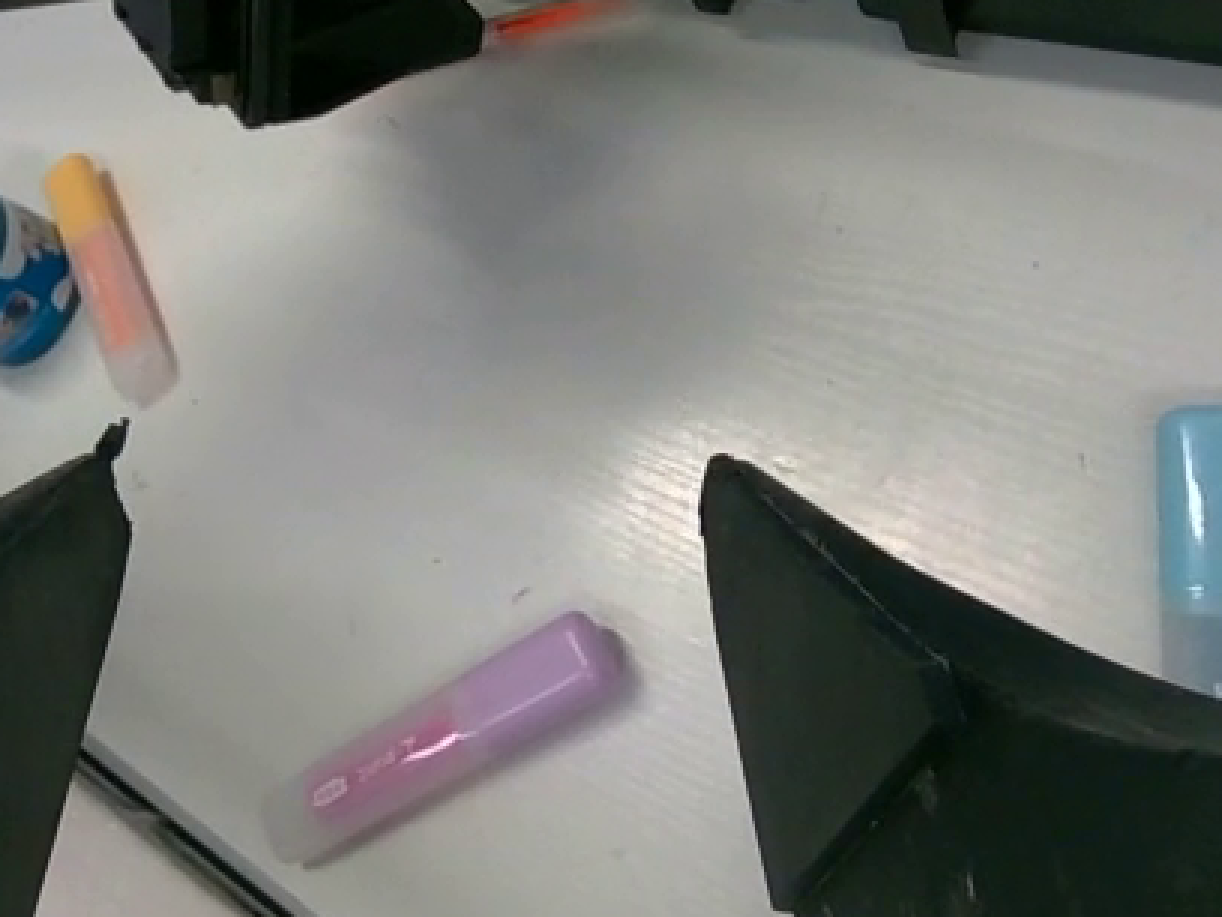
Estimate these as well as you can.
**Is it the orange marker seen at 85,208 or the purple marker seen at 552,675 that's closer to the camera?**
purple marker

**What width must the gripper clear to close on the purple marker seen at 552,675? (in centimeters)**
2.4

